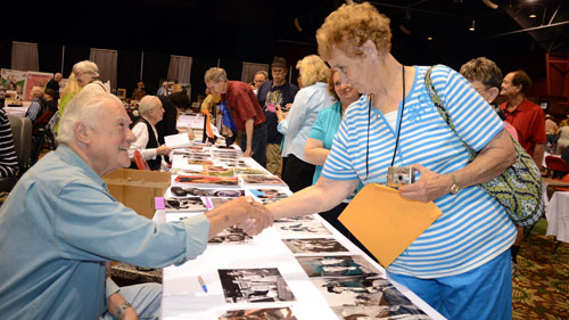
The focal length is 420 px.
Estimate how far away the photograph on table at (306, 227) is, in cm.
188.6
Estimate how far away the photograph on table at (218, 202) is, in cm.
215.7
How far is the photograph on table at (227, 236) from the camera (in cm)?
168.4
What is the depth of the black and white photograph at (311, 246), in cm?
166.6
